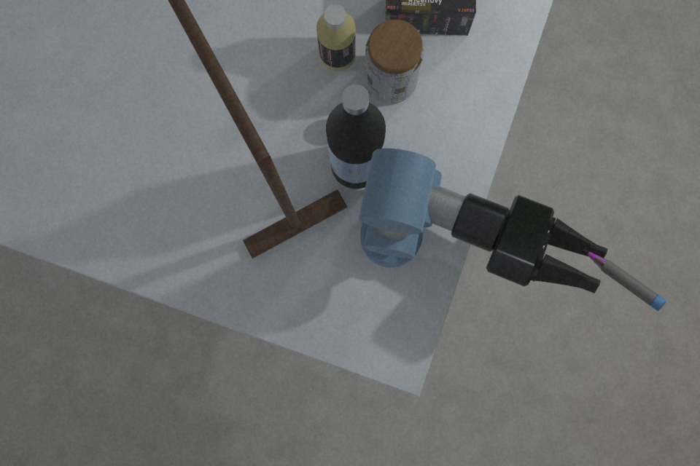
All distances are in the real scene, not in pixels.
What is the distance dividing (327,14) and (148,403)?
110.2 centimetres

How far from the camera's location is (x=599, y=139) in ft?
5.982

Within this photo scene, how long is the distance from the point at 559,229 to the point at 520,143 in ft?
2.799

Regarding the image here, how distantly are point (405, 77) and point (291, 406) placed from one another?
967mm

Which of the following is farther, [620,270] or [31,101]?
[31,101]

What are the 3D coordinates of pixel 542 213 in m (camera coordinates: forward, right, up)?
(1.022, 0.267, 0.027)

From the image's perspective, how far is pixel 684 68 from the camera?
1850 mm

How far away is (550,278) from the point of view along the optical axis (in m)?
0.970

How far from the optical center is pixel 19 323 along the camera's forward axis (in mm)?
1766

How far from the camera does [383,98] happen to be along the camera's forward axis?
110.7 cm

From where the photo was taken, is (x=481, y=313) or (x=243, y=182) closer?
(x=243, y=182)

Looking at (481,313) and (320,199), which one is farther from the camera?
(481,313)

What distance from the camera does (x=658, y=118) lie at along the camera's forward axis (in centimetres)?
183.0

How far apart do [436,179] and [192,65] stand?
1.398ft

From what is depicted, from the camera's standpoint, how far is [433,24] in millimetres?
1111

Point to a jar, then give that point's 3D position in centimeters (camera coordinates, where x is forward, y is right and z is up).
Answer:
[393, 61], at (100.2, 5.9, 23.4)

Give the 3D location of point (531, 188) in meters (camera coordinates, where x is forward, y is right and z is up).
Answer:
(1.806, 0.444, 0.110)

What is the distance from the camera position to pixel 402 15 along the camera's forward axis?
1087mm
